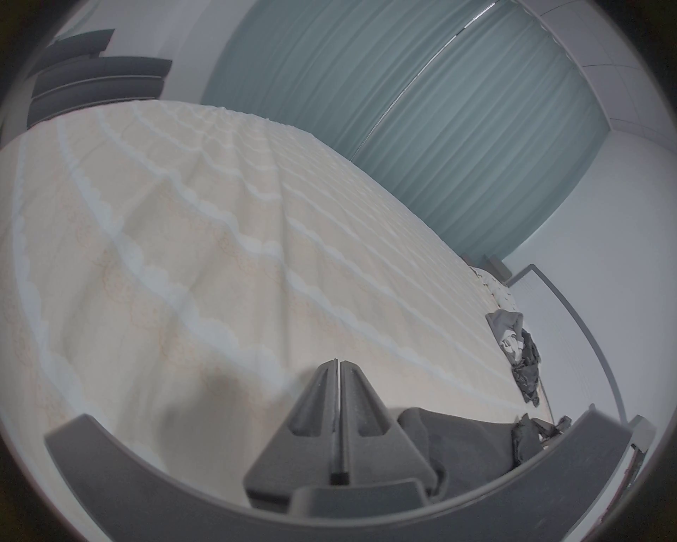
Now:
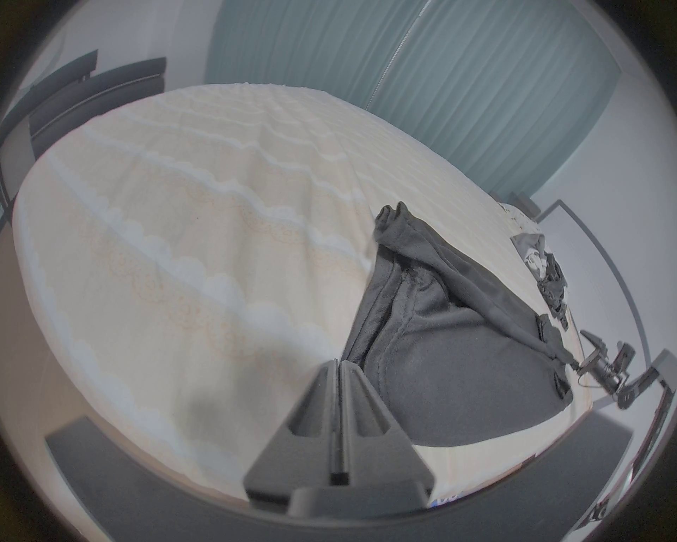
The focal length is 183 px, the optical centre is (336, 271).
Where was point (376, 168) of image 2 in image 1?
[335, 257]
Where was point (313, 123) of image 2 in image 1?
[265, 171]
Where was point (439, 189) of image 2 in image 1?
[419, 273]
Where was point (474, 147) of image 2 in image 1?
[453, 208]
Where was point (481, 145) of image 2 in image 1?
[461, 207]
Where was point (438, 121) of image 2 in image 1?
[421, 179]
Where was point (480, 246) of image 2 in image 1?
[462, 360]
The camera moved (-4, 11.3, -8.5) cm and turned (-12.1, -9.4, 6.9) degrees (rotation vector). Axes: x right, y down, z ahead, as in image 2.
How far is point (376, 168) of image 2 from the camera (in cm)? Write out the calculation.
Match in image 1: (335, 257)
Lens distortion: too large to triangulate
Depth ≈ 27.9 cm
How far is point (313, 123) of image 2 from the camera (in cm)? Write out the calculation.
Match in image 1: (265, 171)
Lens distortion: too large to triangulate
Depth ≈ 30.2 cm
